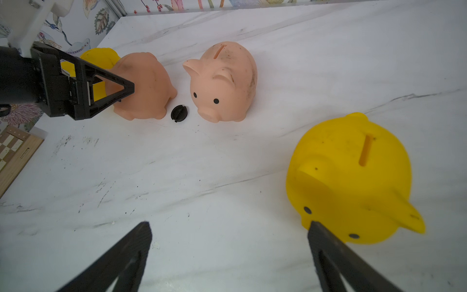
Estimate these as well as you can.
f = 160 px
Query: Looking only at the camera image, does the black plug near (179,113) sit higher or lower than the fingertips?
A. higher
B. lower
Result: A
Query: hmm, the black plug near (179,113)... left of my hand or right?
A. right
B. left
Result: B
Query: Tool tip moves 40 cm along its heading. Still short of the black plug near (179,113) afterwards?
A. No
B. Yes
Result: A
